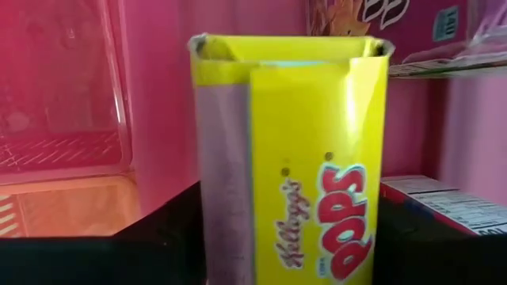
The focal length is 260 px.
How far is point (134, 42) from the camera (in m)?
0.161
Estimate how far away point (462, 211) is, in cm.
12.3
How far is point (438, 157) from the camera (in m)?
0.175
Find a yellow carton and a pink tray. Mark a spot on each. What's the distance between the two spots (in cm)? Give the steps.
Yellow carton: pixel (291, 90), depth ≈ 5.1 cm
Pink tray: pixel (64, 127), depth ≈ 16.7 cm
Difference in the image plane ≈ 13.0 cm
Depth difference = 16.7 − 5.1 = 11.6 cm
Straight-line distance = √(difference in the image plane² + depth difference²) = √(13.0² + 11.6²) = 17.4 cm
